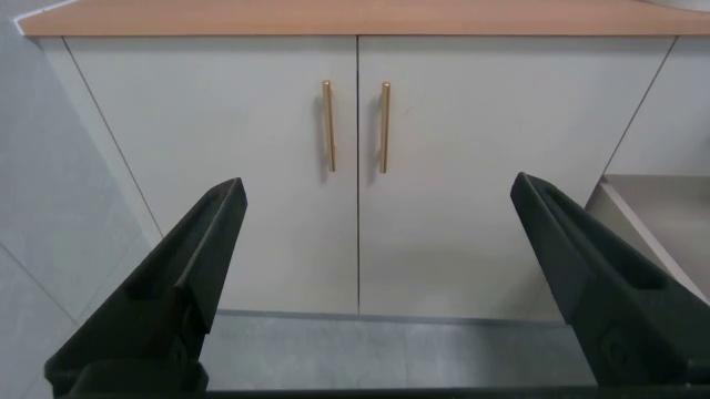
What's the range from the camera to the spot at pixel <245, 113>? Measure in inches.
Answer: Somewhere near 20.8 inches.
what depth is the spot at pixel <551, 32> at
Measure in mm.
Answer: About 426 millimetres from the camera.
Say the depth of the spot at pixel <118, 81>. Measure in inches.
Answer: Somewhere near 19.9 inches.
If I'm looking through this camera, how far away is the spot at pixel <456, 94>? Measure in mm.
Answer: Its depth is about 491 millimetres.
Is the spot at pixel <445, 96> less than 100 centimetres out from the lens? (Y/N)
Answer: Y
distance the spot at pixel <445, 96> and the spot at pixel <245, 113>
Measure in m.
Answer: Somewhere around 0.292 metres.
